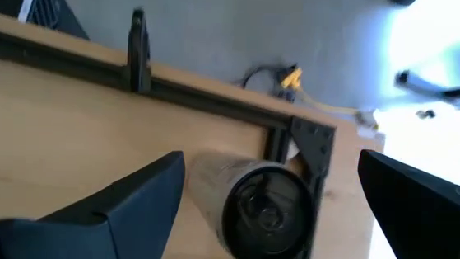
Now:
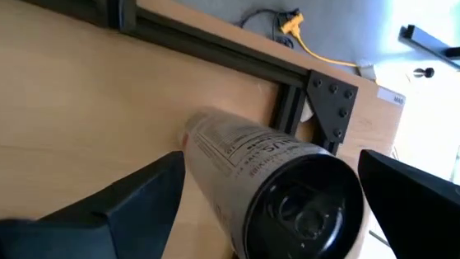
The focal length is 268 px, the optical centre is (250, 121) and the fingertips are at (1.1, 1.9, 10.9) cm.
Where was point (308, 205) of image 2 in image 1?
[270, 204]
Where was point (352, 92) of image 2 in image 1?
[331, 132]
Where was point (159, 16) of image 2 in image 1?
[169, 82]
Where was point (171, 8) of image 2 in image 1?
[178, 75]
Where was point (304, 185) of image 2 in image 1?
[268, 189]
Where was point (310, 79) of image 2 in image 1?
[293, 123]
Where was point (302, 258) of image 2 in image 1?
[269, 246]
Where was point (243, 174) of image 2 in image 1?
[223, 183]
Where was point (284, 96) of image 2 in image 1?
[272, 138]
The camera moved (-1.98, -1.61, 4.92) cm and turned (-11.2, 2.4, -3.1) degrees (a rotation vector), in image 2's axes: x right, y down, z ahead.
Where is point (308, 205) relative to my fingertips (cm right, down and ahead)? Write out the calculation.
Match in image 1: (270, 204)
Lens distortion: small
Corrected for the turn = (270, 204) rotated by (11.2, -2.4, 3.1) degrees = (255, 150)
Shift in y = 150 - 205 = -55 px
Pixels from centre = 150 - 121 = 29 px
Depth = (focal length * move down - pixels from centre * move ahead) / shift = (268 * (-1.61) - 29 * 4.92) / (-55) = (-431.48 - 142.68) / (-55) = -574.16 / (-55) = 10.4 cm
Right of the camera = (x - centre x) * depth / focal length = (308 - 250) * 10.4 / 268 = 2.3 cm
Down from the camera = (y - centre y) * depth / focal length = (205 - 121) * 10.4 / 268 = 3.3 cm
Offset = (right, down, depth) - fingertips = (2.3, 3.3, 10.4) - (1.1, 1.9, 10.9) = (1.2, 1.4, -0.5) cm
Is that point where the fingertips would close? maybe
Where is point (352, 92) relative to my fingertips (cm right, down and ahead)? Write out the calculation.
Match in image 1: (331, 132)
Lens distortion: small
Corrected for the turn = (331, 132) rotated by (11.2, -2.4, 3.1) degrees = (320, 84)
Shift in x = 320 - 352 = -32 px
Pixels from centre = 320 - 250 = 70 px
Depth = (focal length * move right - pixels from centre * move ahead) / shift = (268 * (-1.98) - 70 * 4.92) / (-32) = (-530.64 - 344.4) / (-32) = -875.04 / (-32) = 27.3 cm
Right of the camera = (x - centre x) * depth / focal length = (352 - 250) * 27.3 / 268 = 10.4 cm
Down from the camera = (y - centre y) * depth / focal length = (92 - 121) * 27.3 / 268 = -3.0 cm
Offset = (right, down, depth) - fingertips = (10.4, -3.0, 27.3) - (1.1, 1.9, 10.9) = (9.3, -4.9, 16.4) cm
Is that point where the fingertips would close? no
